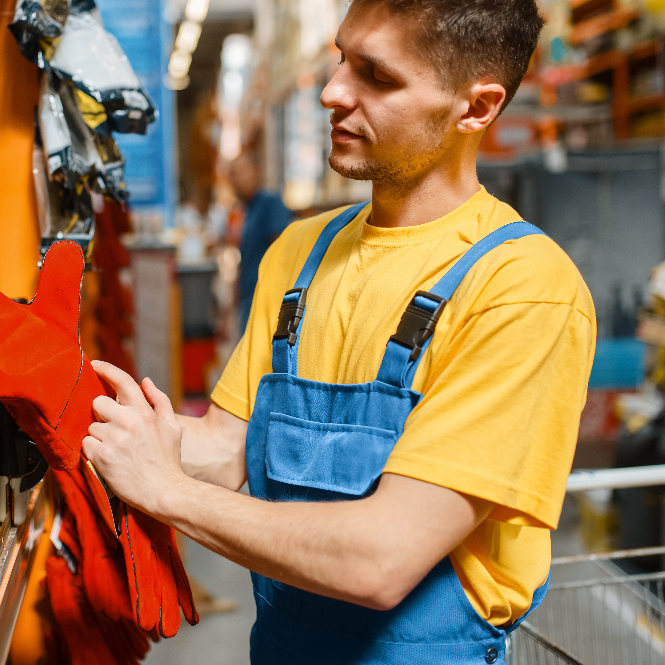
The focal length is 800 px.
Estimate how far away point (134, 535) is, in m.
1.334
